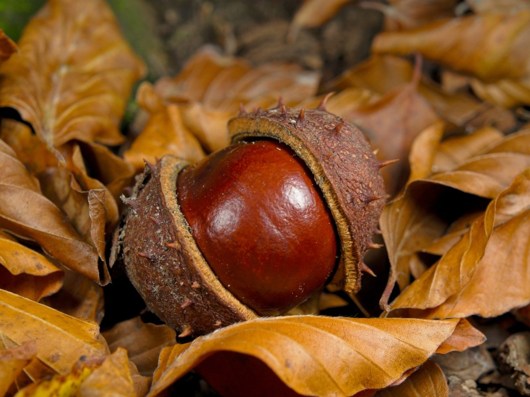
How far away does the shiny brown conker near (x=259, y=225) sit from the point where this was shot?
Answer:
It's about 14.3 cm away.
What's the distance to the spiky husk near (x=329, y=172) from the camera position?
Answer:
Approximately 14.5 cm.
How far is the spiky husk near (x=329, y=172) to the shiny brown conker near (x=259, y=225)?
Answer:
The distance is about 1.7 cm.
Estimate the camera's range to the spot at pixel (x=525, y=205).
Answer:
Roughly 16.4 cm from the viewpoint.
Depth ordering question: the spot at pixel (x=9, y=79) in front of the spot at pixel (x=477, y=114) relative to the camera?
Answer:
Yes
Check whether the distance from the camera to the spot at pixel (x=75, y=291) is below 11 cm.
Answer:
No
